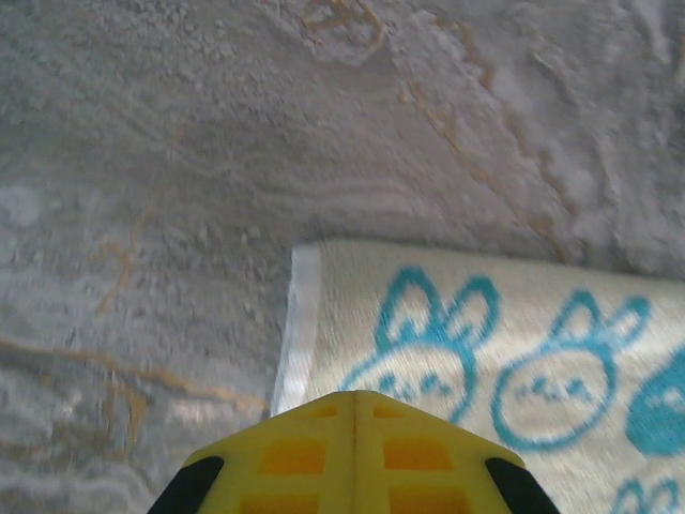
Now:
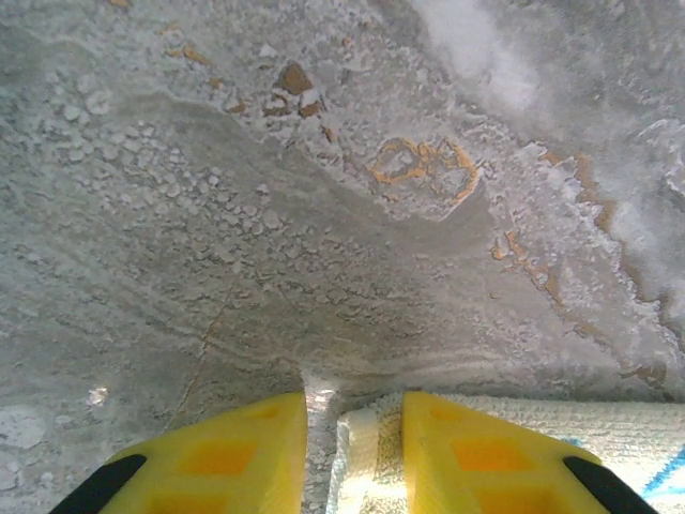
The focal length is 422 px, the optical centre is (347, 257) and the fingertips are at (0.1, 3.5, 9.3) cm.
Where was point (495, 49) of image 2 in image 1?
out of view
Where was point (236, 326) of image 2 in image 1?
[196, 137]
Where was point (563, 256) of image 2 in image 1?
[456, 108]
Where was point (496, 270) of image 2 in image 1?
[402, 113]
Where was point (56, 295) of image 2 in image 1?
[57, 93]
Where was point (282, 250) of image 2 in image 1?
[233, 75]
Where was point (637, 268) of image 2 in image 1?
[517, 125]
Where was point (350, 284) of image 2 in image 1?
[286, 110]
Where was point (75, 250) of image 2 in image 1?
[75, 57]
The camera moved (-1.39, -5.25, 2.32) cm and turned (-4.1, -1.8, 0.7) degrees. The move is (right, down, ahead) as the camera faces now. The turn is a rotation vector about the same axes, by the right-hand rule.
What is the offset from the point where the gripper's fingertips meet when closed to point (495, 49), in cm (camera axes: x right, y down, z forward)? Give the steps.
Match in image 1: out of view, so can't triangulate
Depth by eye ≈ 7.7 cm
Right of the camera = (x − centre x) × depth ÷ focal length = (495 − 347) × 7.7 ÷ 422 = 2.7 cm
Down from the camera = (y − centre y) × depth ÷ focal length = (49 − 257) × 7.7 ÷ 422 = -3.8 cm
Offset = (right, down, depth) − fingertips = (2.7, -3.8, 7.7) − (0.1, 3.5, 9.3) = (2.6, -7.3, -1.6) cm
Between the fingers? no
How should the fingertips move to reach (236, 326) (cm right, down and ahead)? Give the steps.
Match in image 1: (196, 137)
Lens distortion: small
Corrected for the turn = (196, 137) rotated by (4.1, 1.8, -0.7) degrees = (206, 107)
Parallax in y = 107 − 326 = -219 px
Pixels from centre = 107 − 257 = -150 px
Depth = (focal length × move down − pixels from centre × move ahead) ÷ parallax = (422 × (-5.25) − (-150) × 2.32) ÷ (-219) = (-2215.5 − (-348)) ÷ (-219) = -1867.5 ÷ (-219) = 8.5 cm
Right of the camera = (x − centre x) × depth ÷ focal length = (236 − 347) × 8.5 ÷ 422 = -2.2 cm
Down from the camera = (y − centre y) × depth ÷ focal length = (326 − 257) × 8.5 ÷ 422 = 1.4 cm
Offset = (right, down, depth) − fingertips = (-2.2, 1.4, 8.5) − (0.1, 3.5, 9.3) = (-2.3, -2.1, -0.8) cm
Between the fingers? no
